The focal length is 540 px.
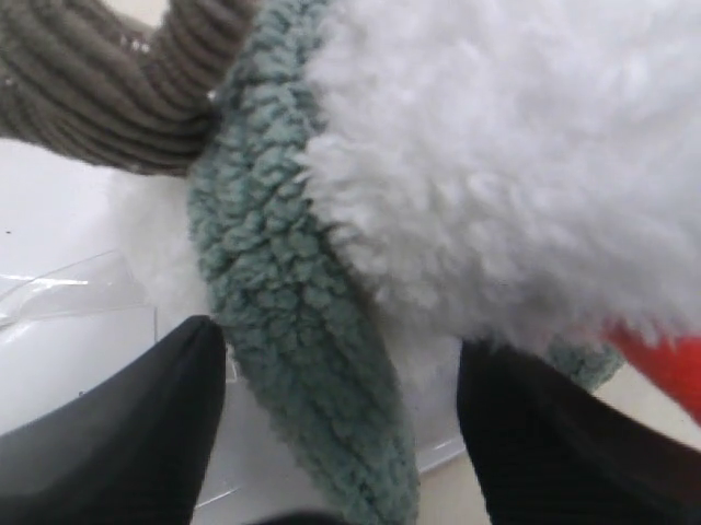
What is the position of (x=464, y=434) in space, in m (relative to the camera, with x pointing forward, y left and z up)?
(0.116, -0.025, -0.042)

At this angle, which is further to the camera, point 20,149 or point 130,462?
point 20,149

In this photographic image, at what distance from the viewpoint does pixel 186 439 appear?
9.5 cm

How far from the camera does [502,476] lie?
0.096 meters

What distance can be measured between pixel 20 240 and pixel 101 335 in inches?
1.96

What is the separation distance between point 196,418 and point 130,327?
12.0 centimetres

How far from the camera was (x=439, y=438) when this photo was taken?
0.704 ft

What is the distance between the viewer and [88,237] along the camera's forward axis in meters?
0.217

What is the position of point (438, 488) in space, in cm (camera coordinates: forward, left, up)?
(20.7, -3.4, -9.5)

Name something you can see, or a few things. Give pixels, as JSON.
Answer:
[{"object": "scarf", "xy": [296, 328]}]

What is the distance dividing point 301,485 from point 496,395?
122 millimetres

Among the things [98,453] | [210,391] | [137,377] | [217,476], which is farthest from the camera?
[217,476]

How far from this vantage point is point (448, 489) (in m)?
0.208

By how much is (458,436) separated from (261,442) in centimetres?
7.8

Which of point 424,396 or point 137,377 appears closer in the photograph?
point 137,377

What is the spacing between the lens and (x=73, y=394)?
0.191 m

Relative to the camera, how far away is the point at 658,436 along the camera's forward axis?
0.074 m

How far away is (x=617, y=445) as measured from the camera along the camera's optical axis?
70 millimetres
